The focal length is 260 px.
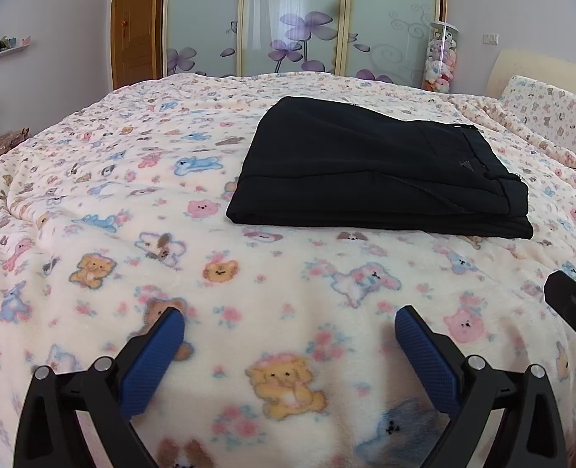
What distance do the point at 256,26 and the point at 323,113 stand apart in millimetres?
2065

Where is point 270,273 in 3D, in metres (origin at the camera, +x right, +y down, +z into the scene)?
(-0.010, 0.022, 0.141)

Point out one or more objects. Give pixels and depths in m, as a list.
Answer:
- black pants [375,174]: 0.186 m

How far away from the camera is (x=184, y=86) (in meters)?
0.767

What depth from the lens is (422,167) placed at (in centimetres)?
19.5

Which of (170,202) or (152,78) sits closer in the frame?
(170,202)

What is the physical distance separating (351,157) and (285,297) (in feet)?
0.445

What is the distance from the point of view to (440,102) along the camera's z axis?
843 mm

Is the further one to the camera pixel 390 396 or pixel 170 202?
pixel 170 202

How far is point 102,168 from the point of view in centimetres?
27.2

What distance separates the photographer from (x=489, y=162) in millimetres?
233

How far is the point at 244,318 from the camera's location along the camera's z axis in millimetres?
115

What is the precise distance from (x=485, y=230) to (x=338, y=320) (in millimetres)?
183

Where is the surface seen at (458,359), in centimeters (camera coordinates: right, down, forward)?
(5.7, 4.2, 6.4)

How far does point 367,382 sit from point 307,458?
0.040m

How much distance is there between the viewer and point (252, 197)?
7.56 inches

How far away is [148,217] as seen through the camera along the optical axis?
18.5cm

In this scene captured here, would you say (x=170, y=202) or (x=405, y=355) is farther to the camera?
(x=170, y=202)
